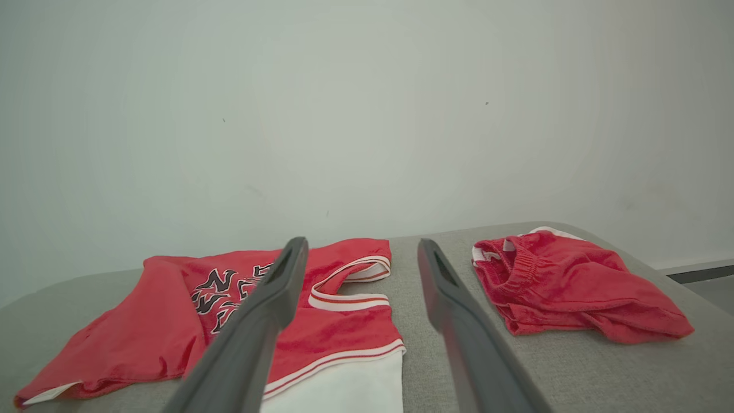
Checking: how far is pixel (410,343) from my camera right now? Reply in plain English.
Pixel (410,343) appears at a camera distance of 253 millimeters.
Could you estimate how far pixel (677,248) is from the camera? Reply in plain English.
The camera sees pixel (677,248) at a depth of 682 millimeters.
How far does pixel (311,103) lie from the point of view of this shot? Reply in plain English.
In camera coordinates, pixel (311,103) has a depth of 592 millimeters.
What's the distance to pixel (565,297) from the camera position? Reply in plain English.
The image puts pixel (565,297) at a depth of 236 millimeters.
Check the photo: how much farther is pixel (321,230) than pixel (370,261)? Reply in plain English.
Pixel (321,230) is more remote from the camera than pixel (370,261) by 348 millimeters.
